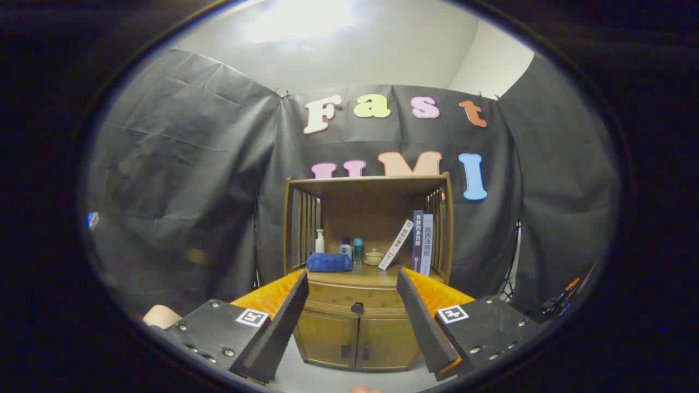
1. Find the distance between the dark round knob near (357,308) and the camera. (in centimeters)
45.1 cm
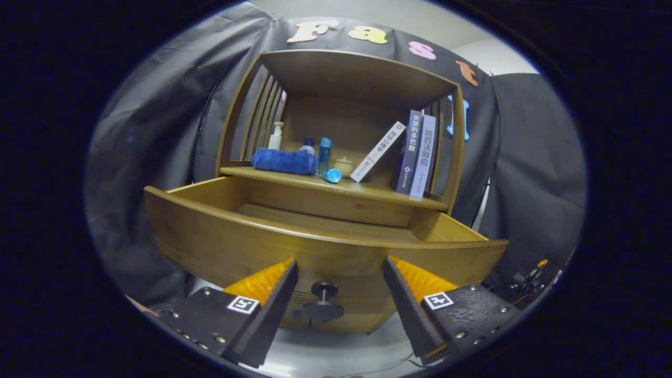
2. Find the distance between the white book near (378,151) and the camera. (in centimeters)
48.0 cm
